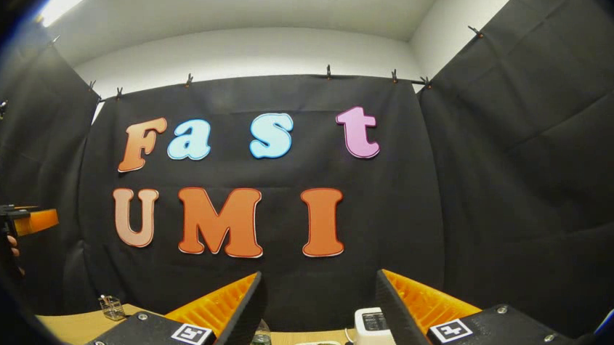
Between the spot at (x=505, y=84) and the spot at (x=189, y=137), the object deeper in the scene is the spot at (x=189, y=137).
The range from the camera to the spot at (x=440, y=238) is 88.4 cm.
For the spot at (x=402, y=59) versus the spot at (x=376, y=179), closer to the camera is the spot at (x=376, y=179).
The distance from the camera to the spot at (x=160, y=187) comes out to 86.2 cm.
The distance from the camera to the spot at (x=424, y=72) comes out to 209.3 cm.
The direct distance between the spot at (x=376, y=179) and the spot at (x=440, y=238) works out to 43.6 cm.
